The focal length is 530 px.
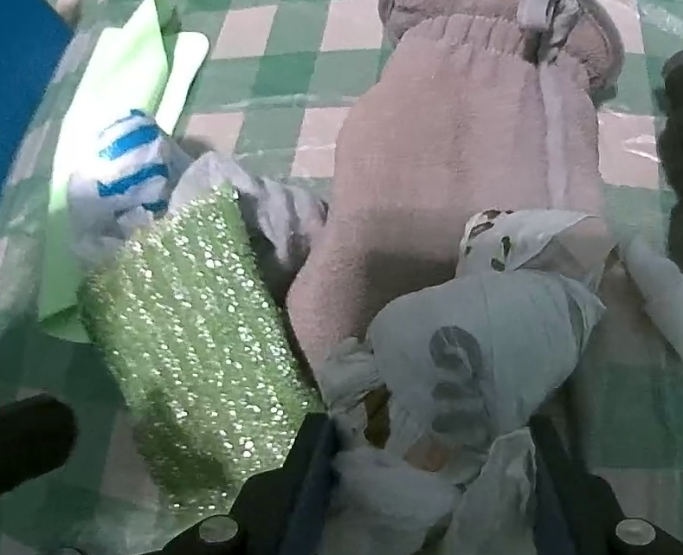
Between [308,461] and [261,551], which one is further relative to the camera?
[308,461]

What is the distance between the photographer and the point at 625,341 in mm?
158

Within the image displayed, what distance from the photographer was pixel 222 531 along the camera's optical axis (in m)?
0.075

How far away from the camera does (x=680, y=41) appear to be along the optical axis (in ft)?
0.609

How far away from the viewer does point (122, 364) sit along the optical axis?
0.537 feet

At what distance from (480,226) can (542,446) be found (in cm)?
6.4

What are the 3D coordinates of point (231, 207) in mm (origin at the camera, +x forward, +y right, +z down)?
(161, -34, -21)

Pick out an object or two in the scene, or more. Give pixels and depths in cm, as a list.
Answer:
- pale printed cloth (449, 361): 10.2 cm

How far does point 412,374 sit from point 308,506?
0.034m

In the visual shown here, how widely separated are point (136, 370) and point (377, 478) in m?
0.097

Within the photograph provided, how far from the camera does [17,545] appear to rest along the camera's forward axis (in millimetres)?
185

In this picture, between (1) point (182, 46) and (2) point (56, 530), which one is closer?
(2) point (56, 530)

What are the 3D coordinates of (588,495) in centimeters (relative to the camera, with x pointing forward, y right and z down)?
(7.8, 4.1, 3.7)

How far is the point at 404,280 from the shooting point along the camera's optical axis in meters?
0.151

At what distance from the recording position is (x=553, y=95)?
0.149 metres

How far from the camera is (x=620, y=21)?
7.76 inches

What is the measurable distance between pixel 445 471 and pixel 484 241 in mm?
57

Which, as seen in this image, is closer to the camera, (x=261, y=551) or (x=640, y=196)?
(x=261, y=551)
